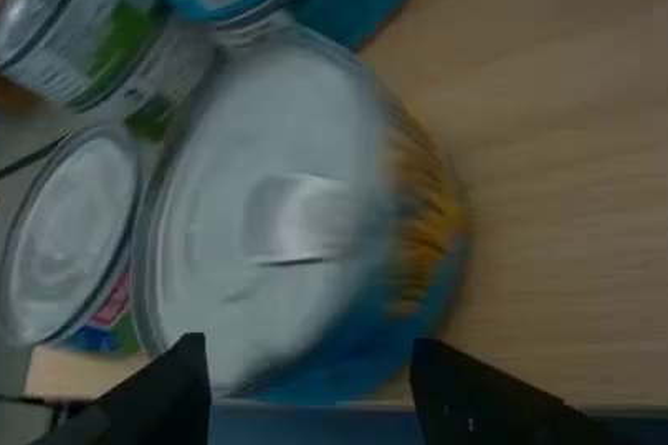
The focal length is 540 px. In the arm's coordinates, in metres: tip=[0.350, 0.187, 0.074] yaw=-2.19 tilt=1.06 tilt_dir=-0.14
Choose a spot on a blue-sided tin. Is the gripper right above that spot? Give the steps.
Blue-sided tin: pixel (295, 235)
Where the gripper would land: (322, 364)
Offset right in the image: about 0.002 m
Offset up in the image: about 0.027 m
Image right, in the arm's axes = (cos(yaw), sin(yaw)) = (cos(-2.19), sin(-2.19)) = (-0.580, -0.814)
Image up, in the arm's axes = (-sin(yaw), cos(yaw)) = (0.814, -0.580)
Move = offset right * image right + offset up * image up = 0.002 * (-0.580, -0.814) + 0.027 * (0.814, -0.580) = (0.021, -0.017) m
Goal = tip + move = (0.350, 0.187) + (0.021, -0.017) = (0.371, 0.170) m
Length of the move = sqrt(0.021^2 + (-0.017)^2) = 0.027 m
Lined up (within 0.02 m)? 0.027 >= 0.02, so no
